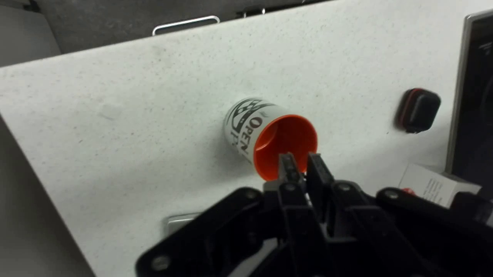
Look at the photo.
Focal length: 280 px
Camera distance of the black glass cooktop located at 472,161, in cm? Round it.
65 cm.
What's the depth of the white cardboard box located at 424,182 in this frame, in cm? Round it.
Roughly 54 cm from the viewpoint.
